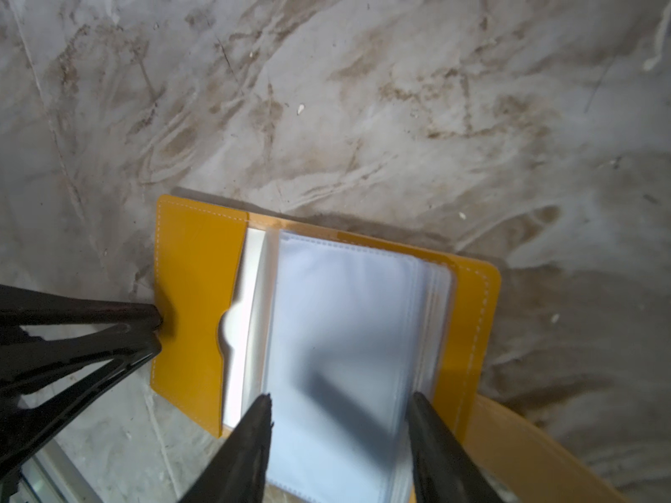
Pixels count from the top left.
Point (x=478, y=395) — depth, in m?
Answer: About 0.09 meters.
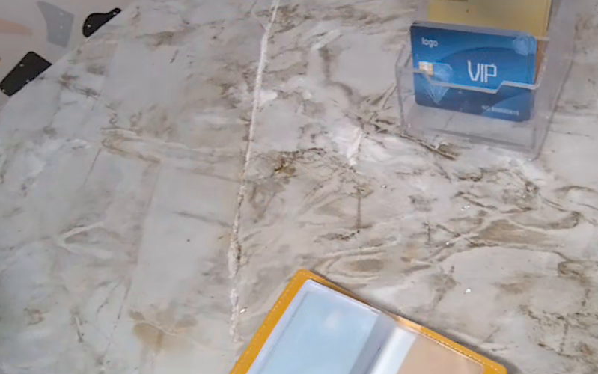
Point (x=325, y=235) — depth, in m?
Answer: About 0.36 meters.
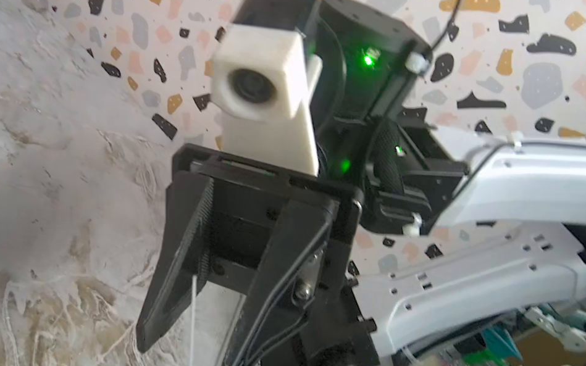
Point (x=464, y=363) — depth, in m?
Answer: About 0.98 meters.
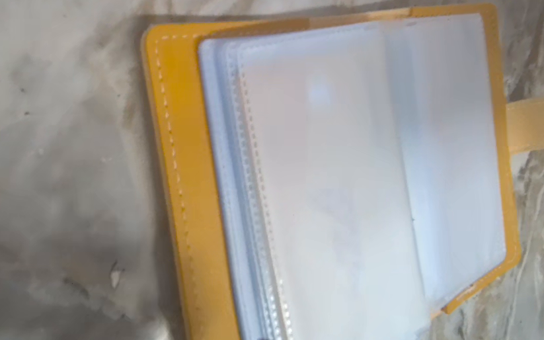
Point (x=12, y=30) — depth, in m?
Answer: About 0.09 meters.
